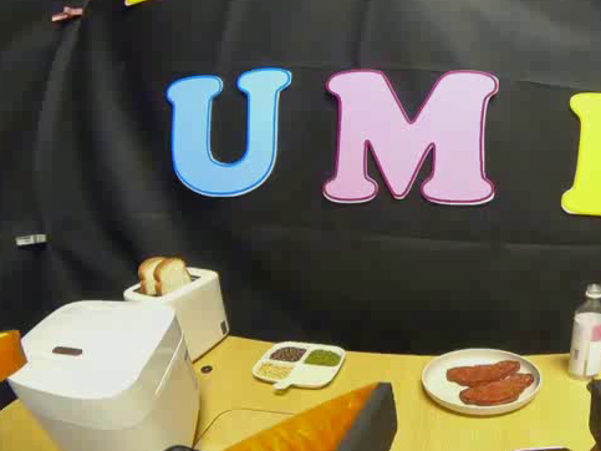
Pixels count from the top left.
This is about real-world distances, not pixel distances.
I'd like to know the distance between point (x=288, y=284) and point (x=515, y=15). 0.859m
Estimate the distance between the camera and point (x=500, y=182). 0.733m
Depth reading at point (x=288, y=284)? 0.912m
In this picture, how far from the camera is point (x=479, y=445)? 0.429m
